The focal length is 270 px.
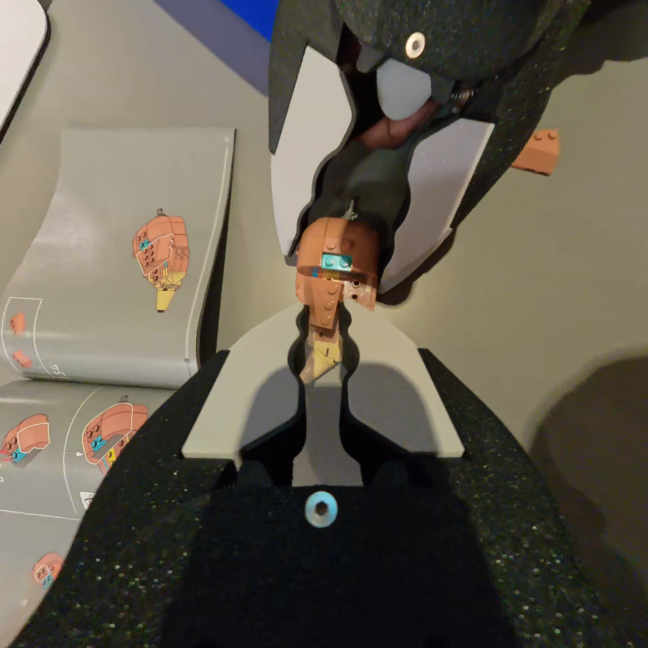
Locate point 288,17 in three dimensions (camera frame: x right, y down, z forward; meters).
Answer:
(-0.013, -0.110, 0.097)

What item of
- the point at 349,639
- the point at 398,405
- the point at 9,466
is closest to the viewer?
the point at 349,639

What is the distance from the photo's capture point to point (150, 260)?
0.172 meters

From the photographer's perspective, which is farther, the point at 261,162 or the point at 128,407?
the point at 261,162

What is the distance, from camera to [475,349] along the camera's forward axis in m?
0.169

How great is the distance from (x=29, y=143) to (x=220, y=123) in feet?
0.474

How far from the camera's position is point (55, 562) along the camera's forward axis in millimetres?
174

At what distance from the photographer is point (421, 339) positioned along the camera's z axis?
17.2 centimetres

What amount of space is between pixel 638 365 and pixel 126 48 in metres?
0.404

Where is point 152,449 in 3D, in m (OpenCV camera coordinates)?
(-0.040, 0.029, 0.064)

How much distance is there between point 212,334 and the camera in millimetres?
182

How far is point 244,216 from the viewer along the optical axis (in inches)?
7.31

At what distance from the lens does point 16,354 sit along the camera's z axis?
166mm

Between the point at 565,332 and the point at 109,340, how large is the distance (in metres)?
0.274

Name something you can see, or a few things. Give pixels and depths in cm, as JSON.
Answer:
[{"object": "open instruction booklet", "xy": [123, 245], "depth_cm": 17.7}, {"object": "brown lego model", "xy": [333, 242], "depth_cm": 14.5}, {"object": "loose brown brick", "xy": [536, 154], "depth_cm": 16.6}]

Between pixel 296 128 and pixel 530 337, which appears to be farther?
pixel 530 337

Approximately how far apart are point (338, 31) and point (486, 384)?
0.604ft

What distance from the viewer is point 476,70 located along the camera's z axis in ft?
0.302
